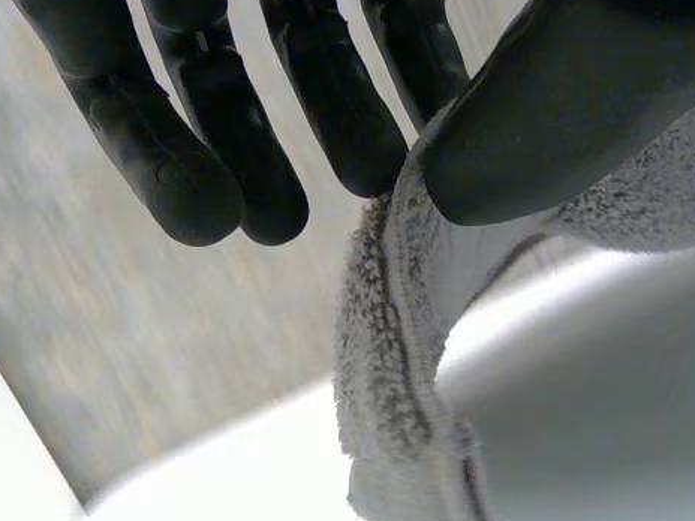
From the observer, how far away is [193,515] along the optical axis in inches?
19.51

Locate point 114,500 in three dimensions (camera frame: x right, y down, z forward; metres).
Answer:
(-0.234, 0.242, 0.602)

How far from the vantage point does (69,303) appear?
60.4 cm

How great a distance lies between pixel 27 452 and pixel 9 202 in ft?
0.807

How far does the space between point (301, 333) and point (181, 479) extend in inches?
7.26

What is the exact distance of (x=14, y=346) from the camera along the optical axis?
1.981 feet

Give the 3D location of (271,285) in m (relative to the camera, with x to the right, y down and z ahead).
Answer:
(-0.080, 0.026, 0.628)

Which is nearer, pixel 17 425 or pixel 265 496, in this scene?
pixel 265 496

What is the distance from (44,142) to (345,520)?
17.72 inches

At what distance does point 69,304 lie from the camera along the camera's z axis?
0.604m

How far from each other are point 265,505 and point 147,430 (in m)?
0.228

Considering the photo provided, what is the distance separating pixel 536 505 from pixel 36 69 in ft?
1.867

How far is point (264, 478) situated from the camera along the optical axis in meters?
0.504

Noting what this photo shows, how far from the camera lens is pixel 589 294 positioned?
574 millimetres

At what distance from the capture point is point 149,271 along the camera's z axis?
60.9 centimetres

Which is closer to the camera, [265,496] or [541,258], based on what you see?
[265,496]

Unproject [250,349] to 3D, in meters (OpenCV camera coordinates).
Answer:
(-0.103, 0.095, 0.635)

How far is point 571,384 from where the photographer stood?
17.10 inches

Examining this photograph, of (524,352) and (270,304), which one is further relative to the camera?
(270,304)

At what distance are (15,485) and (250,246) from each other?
31.0 centimetres

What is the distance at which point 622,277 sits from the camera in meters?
0.570
